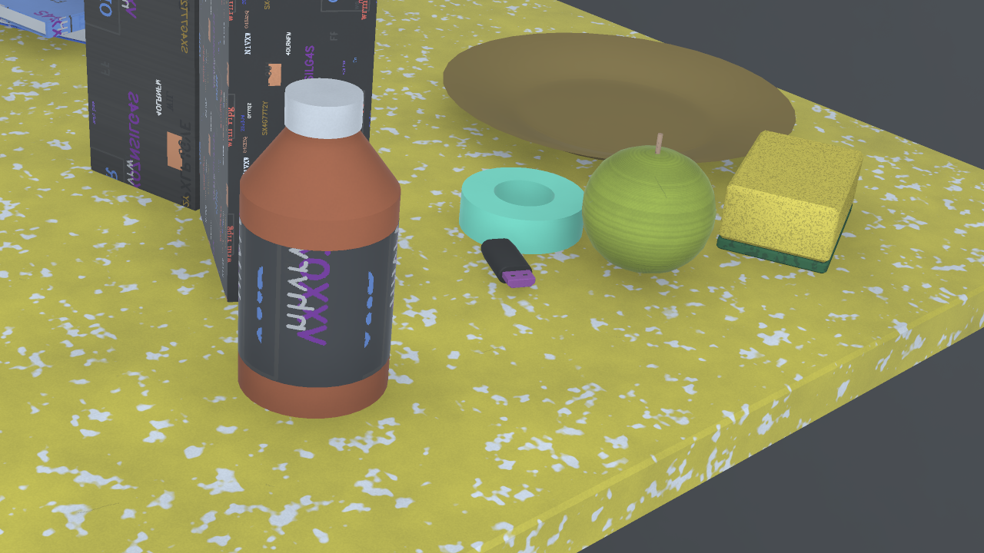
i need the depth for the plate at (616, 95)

~93.7 cm.

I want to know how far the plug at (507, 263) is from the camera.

~70.3 cm.

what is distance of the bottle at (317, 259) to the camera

~55.4 cm.

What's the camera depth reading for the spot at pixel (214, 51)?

~65.0 cm.

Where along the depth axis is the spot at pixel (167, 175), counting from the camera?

~74.4 cm.

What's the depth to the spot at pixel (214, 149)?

~67.2 cm.

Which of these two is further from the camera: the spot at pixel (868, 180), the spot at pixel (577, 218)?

The spot at pixel (868, 180).

